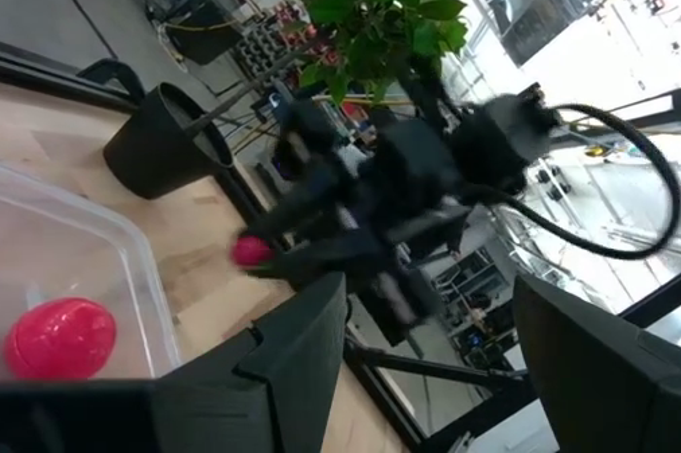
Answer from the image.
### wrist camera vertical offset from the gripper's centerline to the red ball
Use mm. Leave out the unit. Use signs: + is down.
96

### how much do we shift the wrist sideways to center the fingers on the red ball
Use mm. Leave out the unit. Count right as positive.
-200

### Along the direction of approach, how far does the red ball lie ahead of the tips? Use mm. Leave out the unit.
110

